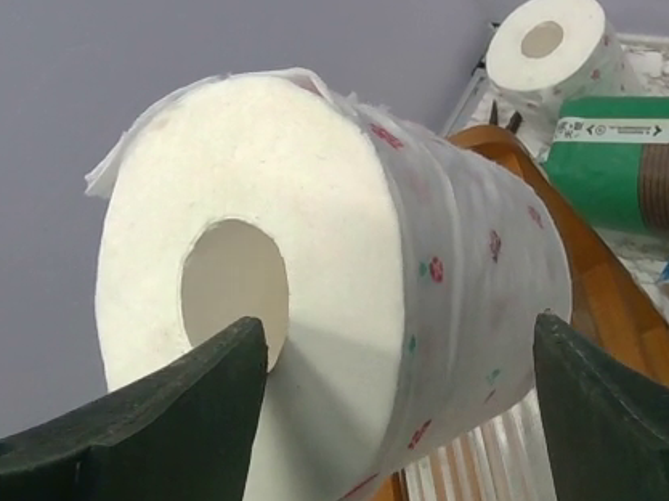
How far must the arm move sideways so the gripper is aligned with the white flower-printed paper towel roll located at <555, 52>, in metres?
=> About 0.121 m right, I think.
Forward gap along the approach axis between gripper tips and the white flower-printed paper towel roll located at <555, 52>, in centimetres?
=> Around 38.7 cm to go.
